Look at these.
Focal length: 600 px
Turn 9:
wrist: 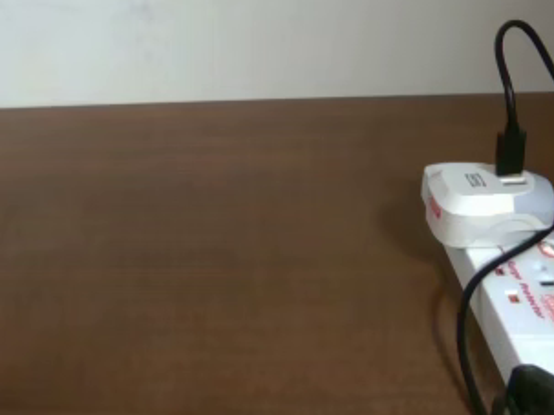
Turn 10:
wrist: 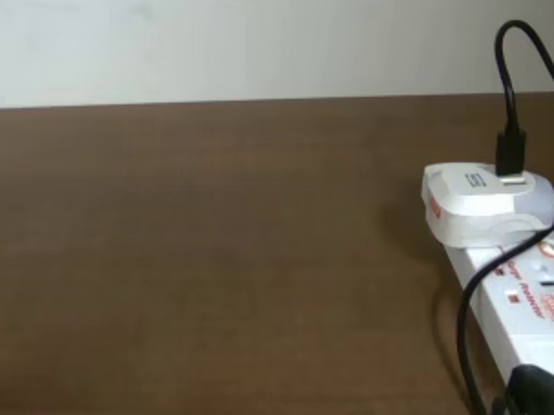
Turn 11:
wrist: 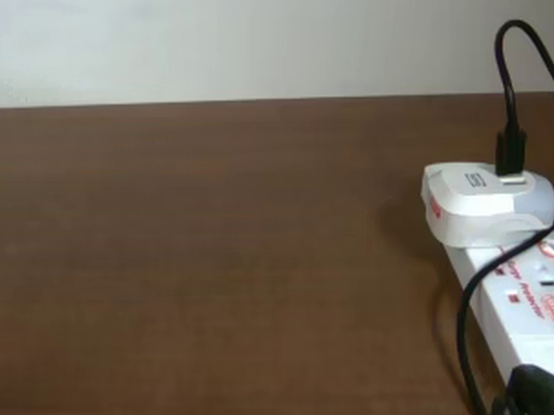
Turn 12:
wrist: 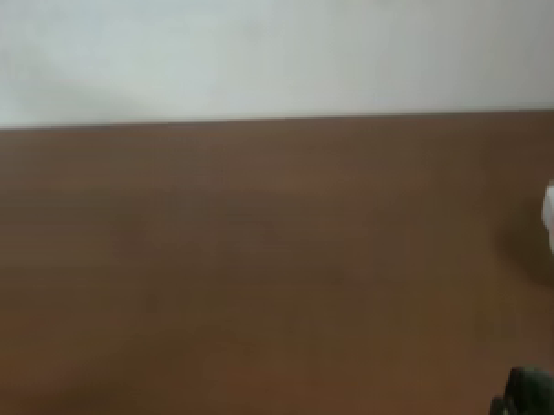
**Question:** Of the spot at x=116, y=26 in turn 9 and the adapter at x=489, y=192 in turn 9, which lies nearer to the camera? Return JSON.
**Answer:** {"result": "adapter at x=489, y=192 in turn 9"}

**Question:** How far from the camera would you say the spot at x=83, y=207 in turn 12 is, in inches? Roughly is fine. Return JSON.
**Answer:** {"result_in": 20}

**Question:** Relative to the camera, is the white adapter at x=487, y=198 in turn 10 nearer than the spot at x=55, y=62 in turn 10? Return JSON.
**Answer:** {"result": true}

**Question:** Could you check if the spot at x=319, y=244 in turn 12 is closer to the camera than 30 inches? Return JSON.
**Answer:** {"result": true}

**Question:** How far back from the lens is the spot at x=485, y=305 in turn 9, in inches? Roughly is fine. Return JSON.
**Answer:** {"result_in": 13}

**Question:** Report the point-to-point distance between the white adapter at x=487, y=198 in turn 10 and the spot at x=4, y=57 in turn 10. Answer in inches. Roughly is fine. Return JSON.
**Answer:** {"result_in": 19}

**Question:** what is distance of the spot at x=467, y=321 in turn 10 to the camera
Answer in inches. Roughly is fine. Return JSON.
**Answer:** {"result_in": 14}

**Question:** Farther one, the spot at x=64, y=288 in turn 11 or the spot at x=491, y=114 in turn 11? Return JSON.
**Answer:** {"result": "spot at x=491, y=114 in turn 11"}

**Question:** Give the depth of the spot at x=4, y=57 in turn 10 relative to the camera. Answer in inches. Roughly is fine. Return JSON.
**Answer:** {"result_in": 23}

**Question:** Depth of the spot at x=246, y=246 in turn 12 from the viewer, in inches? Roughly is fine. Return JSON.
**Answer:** {"result_in": 17}

